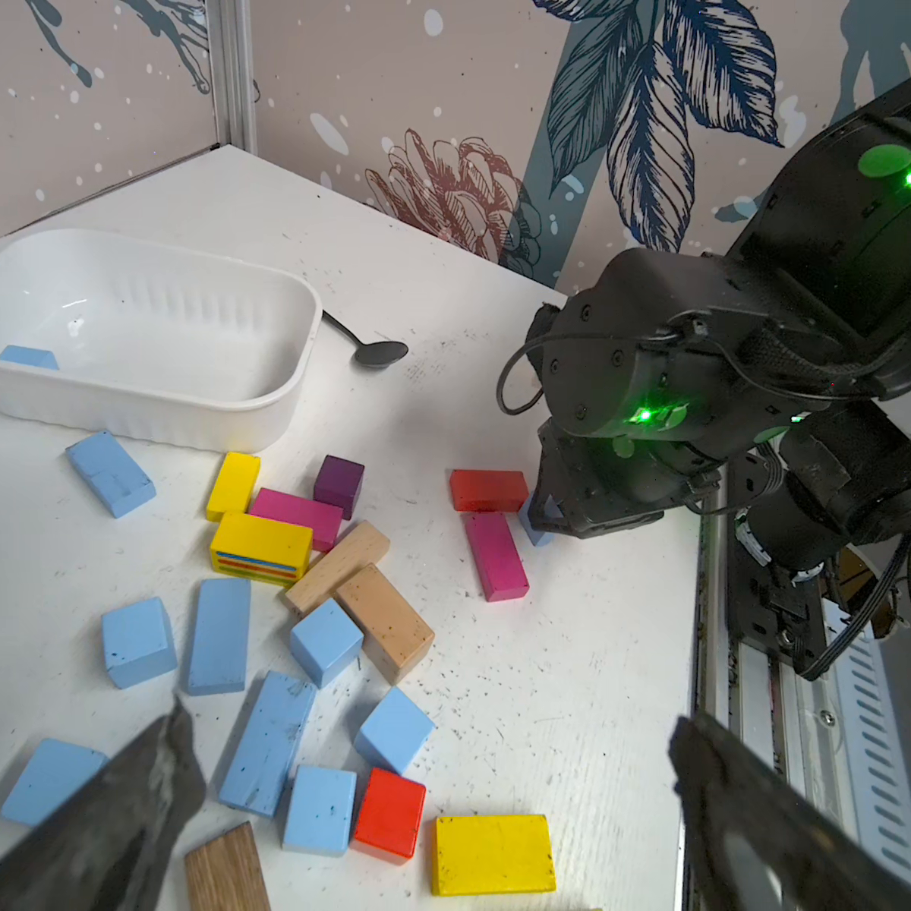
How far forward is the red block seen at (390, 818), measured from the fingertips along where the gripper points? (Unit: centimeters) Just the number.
8.1
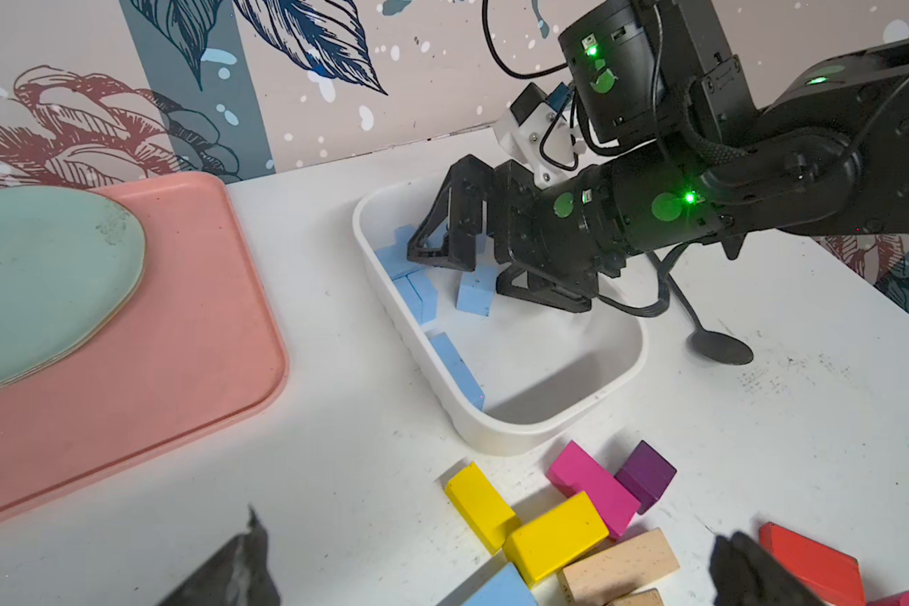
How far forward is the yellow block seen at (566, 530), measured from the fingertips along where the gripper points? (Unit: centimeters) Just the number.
13.4
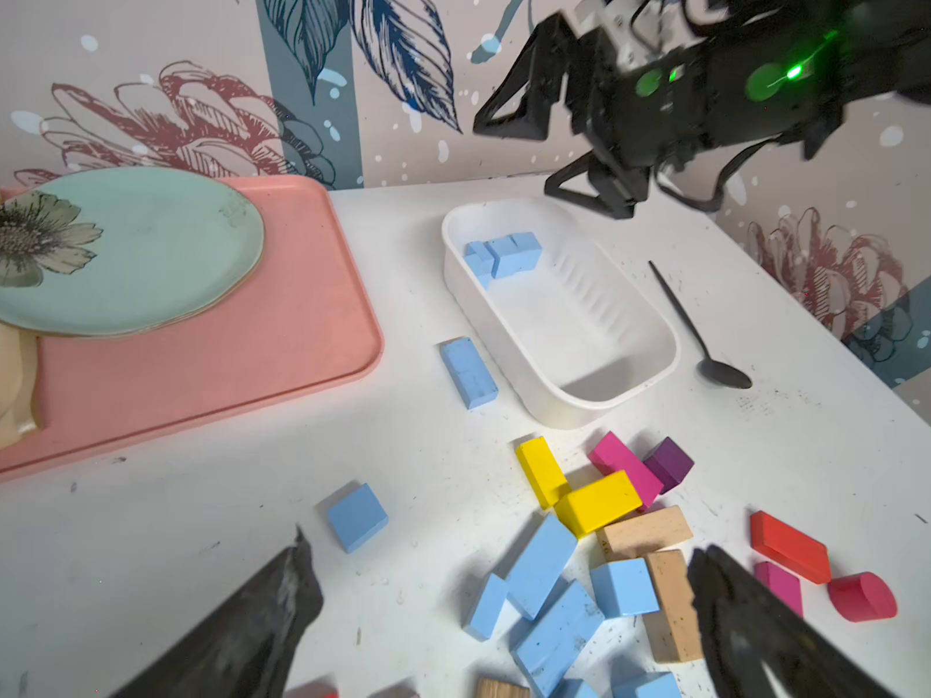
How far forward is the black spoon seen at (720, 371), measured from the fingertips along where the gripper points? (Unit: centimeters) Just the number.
31.1
